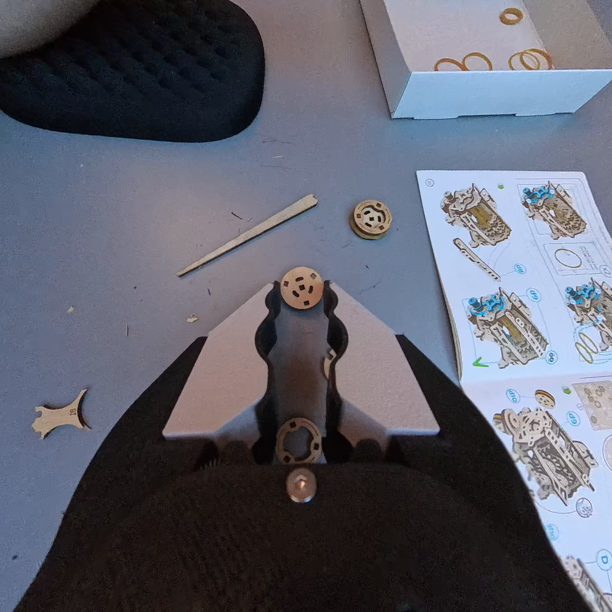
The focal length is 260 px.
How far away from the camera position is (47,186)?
166mm

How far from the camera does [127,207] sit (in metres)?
0.167

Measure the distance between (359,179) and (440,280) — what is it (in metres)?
0.093

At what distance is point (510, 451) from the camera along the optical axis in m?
0.145

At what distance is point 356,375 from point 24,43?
0.897 feet

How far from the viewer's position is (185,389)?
0.243ft

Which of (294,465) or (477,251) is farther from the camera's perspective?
(477,251)

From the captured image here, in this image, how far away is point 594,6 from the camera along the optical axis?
0.868 feet

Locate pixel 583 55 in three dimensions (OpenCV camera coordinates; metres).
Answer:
(0.230, -0.207, 0.213)

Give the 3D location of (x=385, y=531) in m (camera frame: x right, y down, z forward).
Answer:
(0.014, 0.039, 0.044)

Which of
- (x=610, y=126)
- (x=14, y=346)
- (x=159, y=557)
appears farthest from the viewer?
(x=610, y=126)

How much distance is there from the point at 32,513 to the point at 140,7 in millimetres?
320

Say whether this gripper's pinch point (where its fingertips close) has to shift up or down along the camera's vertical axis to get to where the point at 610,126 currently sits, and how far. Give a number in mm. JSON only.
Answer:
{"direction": "up", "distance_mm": 143}

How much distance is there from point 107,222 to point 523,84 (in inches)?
12.17

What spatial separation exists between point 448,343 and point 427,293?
3.4 cm

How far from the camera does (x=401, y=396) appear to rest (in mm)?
72

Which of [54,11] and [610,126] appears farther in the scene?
[610,126]

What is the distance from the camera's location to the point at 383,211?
17.4 cm

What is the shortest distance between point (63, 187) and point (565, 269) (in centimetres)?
34.3

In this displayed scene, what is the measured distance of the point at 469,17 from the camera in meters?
0.242

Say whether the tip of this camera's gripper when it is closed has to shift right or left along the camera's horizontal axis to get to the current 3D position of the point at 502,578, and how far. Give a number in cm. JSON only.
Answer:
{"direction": "right", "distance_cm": 3.2}

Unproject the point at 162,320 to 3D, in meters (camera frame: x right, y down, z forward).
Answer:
(-0.085, 0.009, 0.152)

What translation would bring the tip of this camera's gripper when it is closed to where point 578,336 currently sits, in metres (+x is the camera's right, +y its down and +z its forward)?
(0.177, 0.033, 0.012)

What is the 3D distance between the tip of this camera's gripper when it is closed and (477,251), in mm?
127

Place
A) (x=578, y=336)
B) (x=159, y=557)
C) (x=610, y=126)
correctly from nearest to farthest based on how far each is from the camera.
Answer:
(x=159, y=557), (x=578, y=336), (x=610, y=126)

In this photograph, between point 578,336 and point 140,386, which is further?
point 578,336

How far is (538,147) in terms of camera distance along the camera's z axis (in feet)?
0.692
